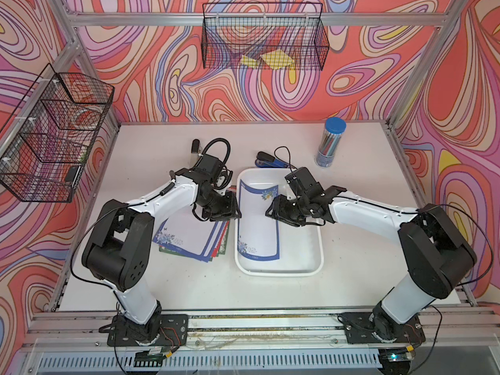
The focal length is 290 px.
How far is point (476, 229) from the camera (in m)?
0.826
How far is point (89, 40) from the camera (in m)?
0.973
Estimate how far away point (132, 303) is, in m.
0.564
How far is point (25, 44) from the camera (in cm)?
75.4
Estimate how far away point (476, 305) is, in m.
0.835
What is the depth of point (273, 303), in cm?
80.6
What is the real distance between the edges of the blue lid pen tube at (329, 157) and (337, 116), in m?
0.153
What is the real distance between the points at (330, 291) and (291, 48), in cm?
79.0
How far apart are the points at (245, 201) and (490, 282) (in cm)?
71.5
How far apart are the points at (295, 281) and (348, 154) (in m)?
0.534
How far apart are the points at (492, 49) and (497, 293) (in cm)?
64.3
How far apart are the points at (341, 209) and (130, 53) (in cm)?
86.5
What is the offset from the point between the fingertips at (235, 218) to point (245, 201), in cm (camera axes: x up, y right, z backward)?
3.6, 3.2, -9.4
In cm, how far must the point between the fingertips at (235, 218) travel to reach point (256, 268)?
15.7
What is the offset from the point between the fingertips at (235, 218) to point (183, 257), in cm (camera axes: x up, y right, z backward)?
-11.2, -15.6, 1.8
